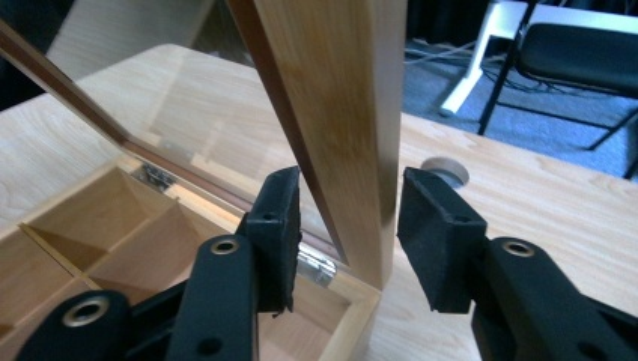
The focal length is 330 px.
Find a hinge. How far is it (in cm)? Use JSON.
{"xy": [315, 266], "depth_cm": 18.7}
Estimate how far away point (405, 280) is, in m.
0.259
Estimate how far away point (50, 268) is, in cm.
23.3
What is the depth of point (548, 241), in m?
0.283
